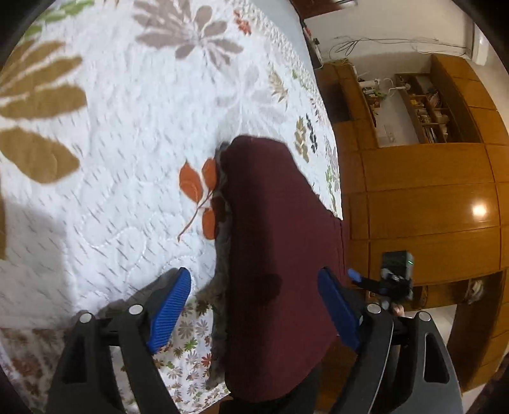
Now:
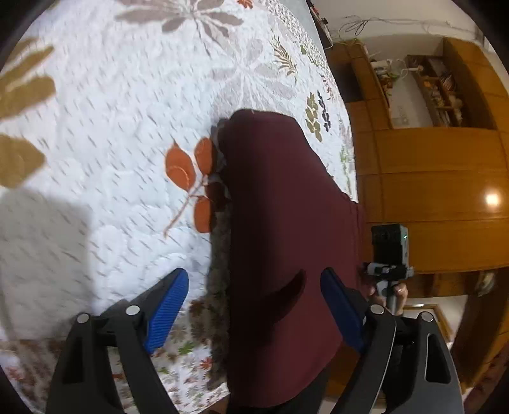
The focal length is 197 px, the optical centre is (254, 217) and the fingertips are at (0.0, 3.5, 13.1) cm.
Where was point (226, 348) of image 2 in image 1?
[223, 347]
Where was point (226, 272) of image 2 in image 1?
[226, 276]
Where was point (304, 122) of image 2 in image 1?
[293, 145]
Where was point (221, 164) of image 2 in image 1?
[223, 181]
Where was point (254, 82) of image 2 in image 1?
[251, 109]
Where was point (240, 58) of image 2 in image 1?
[239, 86]
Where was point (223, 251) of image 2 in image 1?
[224, 257]
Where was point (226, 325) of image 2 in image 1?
[224, 326]
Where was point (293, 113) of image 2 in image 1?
[284, 137]
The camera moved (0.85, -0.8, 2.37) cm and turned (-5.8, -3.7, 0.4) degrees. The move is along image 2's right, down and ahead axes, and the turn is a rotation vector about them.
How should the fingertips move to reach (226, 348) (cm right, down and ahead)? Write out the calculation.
In image 1: (223, 347)
Lens distortion: noticeable, but triangulation still works here
With the camera's turn undone = (223, 347) rotated by (5.8, 3.7, -0.4) degrees = (238, 319)
Shift in y = 319 − 348 = -29 px
Pixels from centre = 319 − 217 = 102 px
Depth = (focal length × move down − pixels from centre × move ahead) ÷ shift = (197 × (-0.8) − 102 × 2.37) ÷ (-29) = (-157.6 − 241.74) ÷ (-29) = -399.34 ÷ (-29) = 13.8 cm
Right of the camera ≈ -2.4 cm
Down from the camera ≈ 11.0 cm
From the fingertips = (right, down, depth) − fingertips = (-2.4, 11.0, 13.8) − (0.0, 3.5, 13.1) = (-2.4, 7.5, 0.7) cm
Is that point where the fingertips would close? no
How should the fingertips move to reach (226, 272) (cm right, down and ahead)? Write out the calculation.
In image 1: (226, 276)
Lens distortion: small
With the camera's turn undone = (226, 276) rotated by (5.8, 3.7, -0.4) degrees = (240, 255)
Shift in y = 255 − 272 = -17 px
Pixels from centre = 255 − 217 = 38 px
Depth = (focal length × move down − pixels from centre × move ahead) ÷ shift = (197 × (-0.8) − 38 × 2.37) ÷ (-17) = (-157.6 − 90.06) ÷ (-17) = -247.66 ÷ (-17) = 14.6 cm
Right of the camera = (x − centre x) × depth ÷ focal length = (226 − 254) × 14.6 ÷ 197 = -2.1 cm
Down from the camera = (y − centre y) × depth ÷ focal length = (272 − 217) × 14.6 ÷ 197 = 4.1 cm
From the fingertips = (right, down, depth) − fingertips = (-2.1, 4.1, 14.6) − (0.0, 3.5, 13.1) = (-2.1, 0.6, 1.5) cm
Is that point where the fingertips would close? maybe
